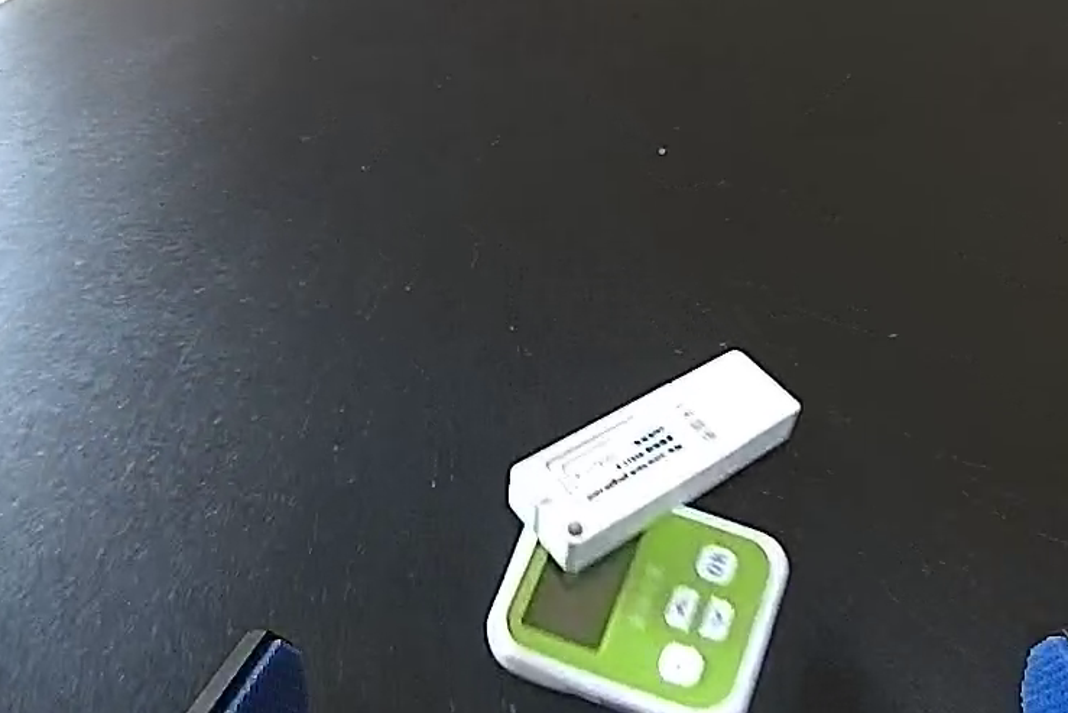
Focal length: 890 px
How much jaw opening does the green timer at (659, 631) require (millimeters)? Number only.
47
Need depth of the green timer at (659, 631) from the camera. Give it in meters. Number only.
0.150
